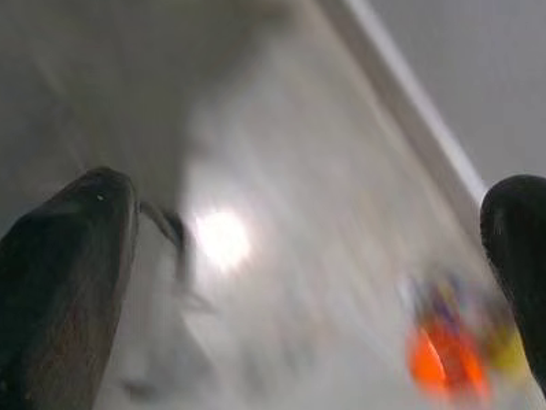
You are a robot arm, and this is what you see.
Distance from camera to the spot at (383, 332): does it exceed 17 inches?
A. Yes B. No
A
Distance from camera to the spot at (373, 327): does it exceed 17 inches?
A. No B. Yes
B
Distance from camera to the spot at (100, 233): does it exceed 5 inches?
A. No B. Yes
A
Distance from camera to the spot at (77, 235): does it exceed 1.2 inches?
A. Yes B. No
A
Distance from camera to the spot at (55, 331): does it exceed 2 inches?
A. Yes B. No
A
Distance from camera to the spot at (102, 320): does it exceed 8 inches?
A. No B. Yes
A
